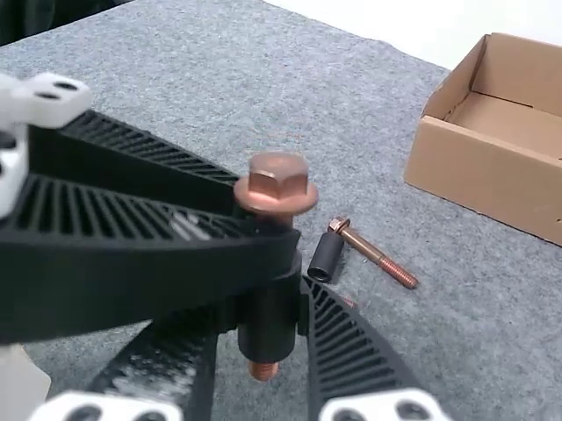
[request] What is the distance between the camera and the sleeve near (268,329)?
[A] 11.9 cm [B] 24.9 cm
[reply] A
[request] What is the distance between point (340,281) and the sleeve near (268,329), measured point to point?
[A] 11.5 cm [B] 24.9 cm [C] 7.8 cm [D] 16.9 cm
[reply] D
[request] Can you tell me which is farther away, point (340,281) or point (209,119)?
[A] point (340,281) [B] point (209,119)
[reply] B
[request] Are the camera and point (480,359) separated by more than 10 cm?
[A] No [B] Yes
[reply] B
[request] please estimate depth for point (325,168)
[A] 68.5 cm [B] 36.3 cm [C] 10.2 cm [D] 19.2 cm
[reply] B
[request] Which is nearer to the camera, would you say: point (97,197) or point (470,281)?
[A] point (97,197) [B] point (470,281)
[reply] A
